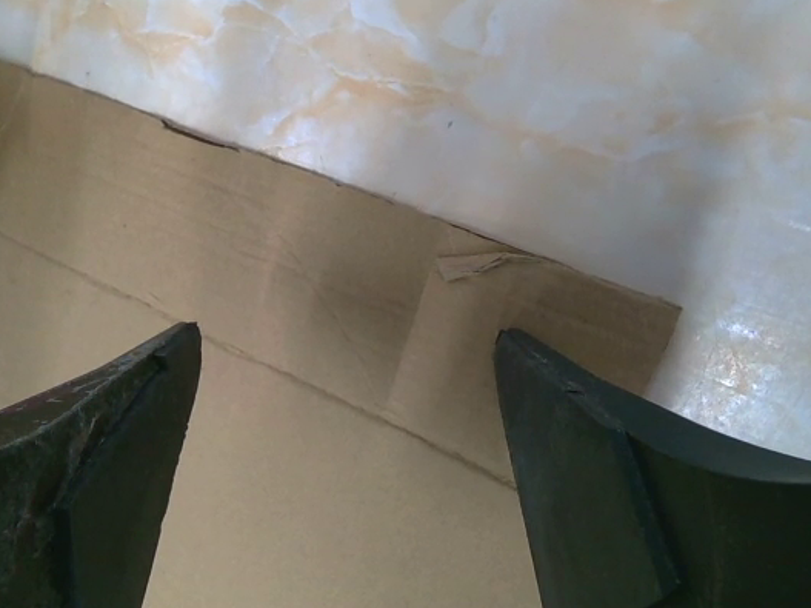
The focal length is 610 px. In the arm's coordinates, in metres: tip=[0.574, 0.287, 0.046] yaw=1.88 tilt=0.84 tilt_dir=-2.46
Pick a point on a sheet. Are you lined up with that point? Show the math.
Sheet: at (173, 228)
Going straight down, the gripper lands at: (368, 327)
Offset right in the image ~ -0.065 m
Offset up in the image ~ 0.026 m
Image right, in the arm's axes = (cos(yaw), sin(yaw)) = (cos(1.88), sin(1.88)) = (-0.304, 0.953)
Image up, in the arm's axes = (-sin(yaw), cos(yaw)) = (-0.953, -0.304)
Move = offset right * image right + offset up * image up = -0.065 * (-0.304, 0.953) + 0.026 * (-0.953, -0.304) = (-0.005, -0.070) m
Target = tip + move = (0.574, 0.287) + (-0.005, -0.070) = (0.569, 0.217) m
Length of the move = sqrt((-0.005)**2 + (-0.070)**2) = 0.070 m
Lined up (within 0.02 m)? 0.070 >= 0.02, so no
